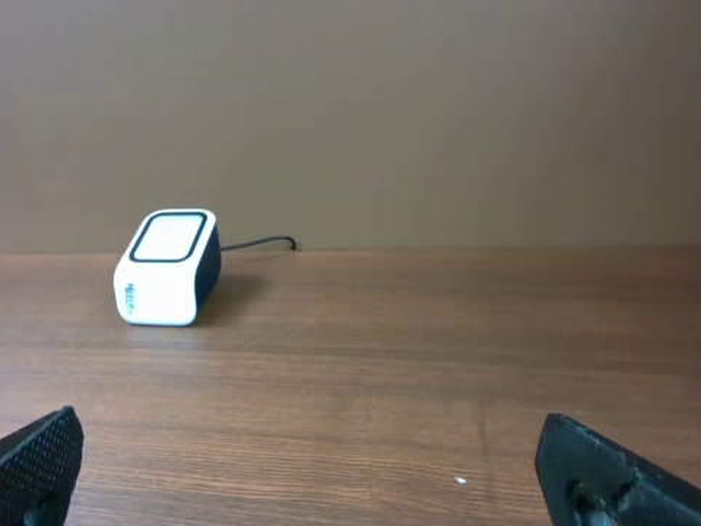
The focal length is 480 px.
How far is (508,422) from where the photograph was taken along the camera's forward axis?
35.0cm

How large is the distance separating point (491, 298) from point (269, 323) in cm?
23.3

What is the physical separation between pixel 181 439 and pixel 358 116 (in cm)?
40.2

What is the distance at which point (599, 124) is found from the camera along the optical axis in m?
0.558

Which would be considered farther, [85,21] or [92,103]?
[92,103]

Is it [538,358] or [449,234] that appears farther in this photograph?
[449,234]

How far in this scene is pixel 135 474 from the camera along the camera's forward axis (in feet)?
1.013

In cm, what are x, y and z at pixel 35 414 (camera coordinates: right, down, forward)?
(-25.5, 12.3, 36.1)

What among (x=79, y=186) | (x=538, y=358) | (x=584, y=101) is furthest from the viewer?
(x=79, y=186)

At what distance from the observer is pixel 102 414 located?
36.2 cm

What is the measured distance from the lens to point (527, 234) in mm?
622

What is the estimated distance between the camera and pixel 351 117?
22.29 inches

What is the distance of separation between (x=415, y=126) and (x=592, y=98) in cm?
19.4

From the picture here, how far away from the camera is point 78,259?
2.129ft

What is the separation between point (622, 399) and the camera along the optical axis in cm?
37.0

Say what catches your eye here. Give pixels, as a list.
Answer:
- dark cable (263, 240)

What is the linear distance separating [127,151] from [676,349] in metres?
0.633

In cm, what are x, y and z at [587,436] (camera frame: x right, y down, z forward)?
(4.0, 2.9, 8.4)
